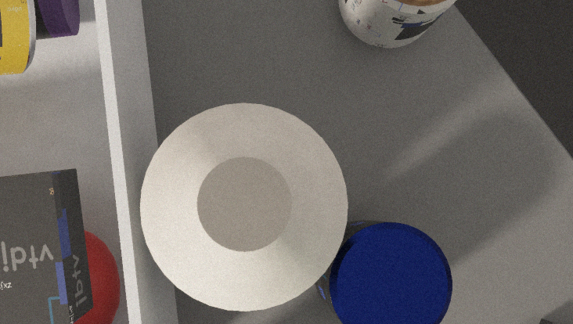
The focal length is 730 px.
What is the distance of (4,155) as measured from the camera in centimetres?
52.9

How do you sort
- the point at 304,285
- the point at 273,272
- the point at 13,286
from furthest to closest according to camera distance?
the point at 13,286 → the point at 304,285 → the point at 273,272

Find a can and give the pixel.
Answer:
(387, 282)

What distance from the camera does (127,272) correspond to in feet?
1.196

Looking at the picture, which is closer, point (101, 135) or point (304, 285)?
point (304, 285)

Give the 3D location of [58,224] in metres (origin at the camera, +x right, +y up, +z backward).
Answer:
(-0.126, -0.034, -0.400)

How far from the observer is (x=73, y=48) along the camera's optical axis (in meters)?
0.537

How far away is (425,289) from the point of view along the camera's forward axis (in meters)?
0.433

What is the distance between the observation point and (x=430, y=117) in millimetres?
552

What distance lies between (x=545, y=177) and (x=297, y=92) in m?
0.199

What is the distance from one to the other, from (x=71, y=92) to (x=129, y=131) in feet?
0.508

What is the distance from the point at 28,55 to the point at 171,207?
8.11 inches

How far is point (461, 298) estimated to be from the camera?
0.544 m

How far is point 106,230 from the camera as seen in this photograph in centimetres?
53.0

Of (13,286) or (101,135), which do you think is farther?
(101,135)

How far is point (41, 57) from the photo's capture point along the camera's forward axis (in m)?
0.535

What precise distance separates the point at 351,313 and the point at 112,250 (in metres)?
0.194

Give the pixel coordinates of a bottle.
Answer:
(243, 207)

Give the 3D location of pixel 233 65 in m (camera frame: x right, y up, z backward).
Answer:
(-0.040, 0.073, -0.546)
